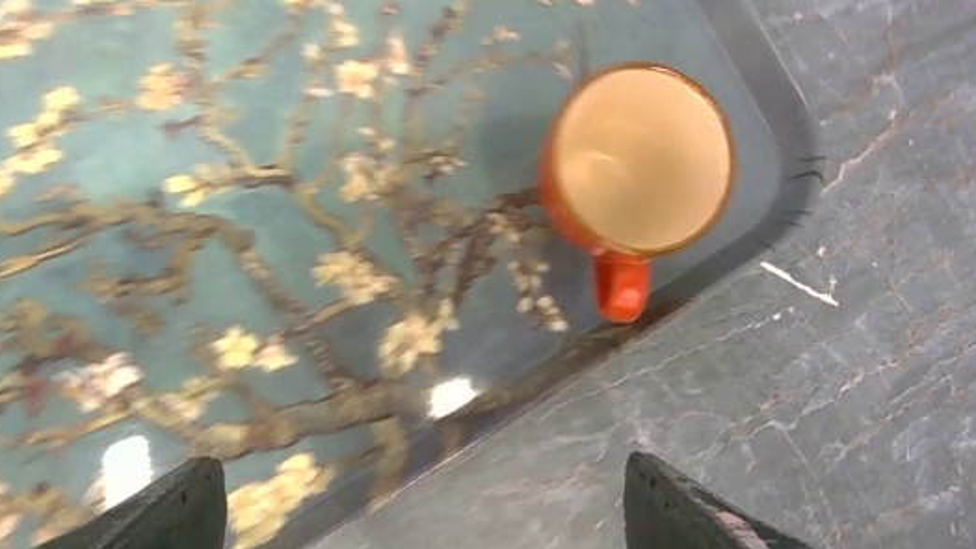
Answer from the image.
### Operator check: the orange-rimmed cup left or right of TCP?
Right

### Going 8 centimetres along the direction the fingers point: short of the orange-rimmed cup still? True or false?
True

